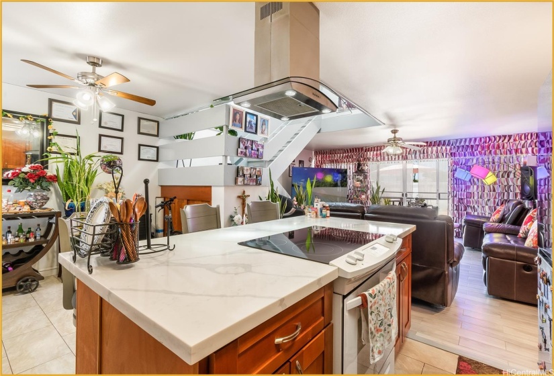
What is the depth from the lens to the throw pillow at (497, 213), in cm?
485.9
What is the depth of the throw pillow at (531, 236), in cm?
281.8
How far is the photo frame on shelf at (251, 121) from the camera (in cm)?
399.4
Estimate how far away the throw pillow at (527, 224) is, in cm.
346.7
